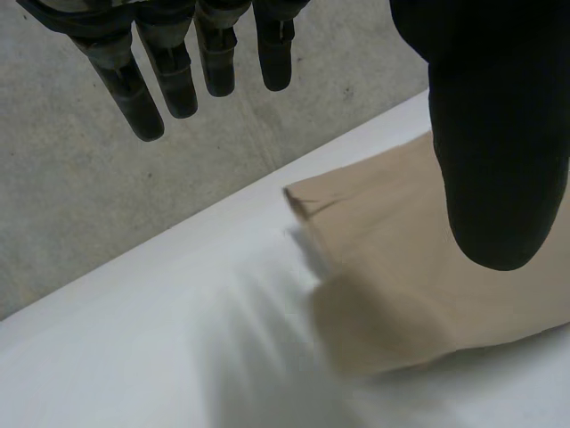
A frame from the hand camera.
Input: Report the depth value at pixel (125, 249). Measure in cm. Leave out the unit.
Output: 62.1
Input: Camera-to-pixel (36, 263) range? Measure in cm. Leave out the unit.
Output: 57.2
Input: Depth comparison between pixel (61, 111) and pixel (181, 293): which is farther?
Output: pixel (61, 111)
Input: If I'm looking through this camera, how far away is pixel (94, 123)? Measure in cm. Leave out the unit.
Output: 56.0
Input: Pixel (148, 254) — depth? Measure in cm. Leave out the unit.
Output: 57.8
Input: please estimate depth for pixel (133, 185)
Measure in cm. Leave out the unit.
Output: 60.2
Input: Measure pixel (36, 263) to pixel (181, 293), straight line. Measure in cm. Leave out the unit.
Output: 30.0
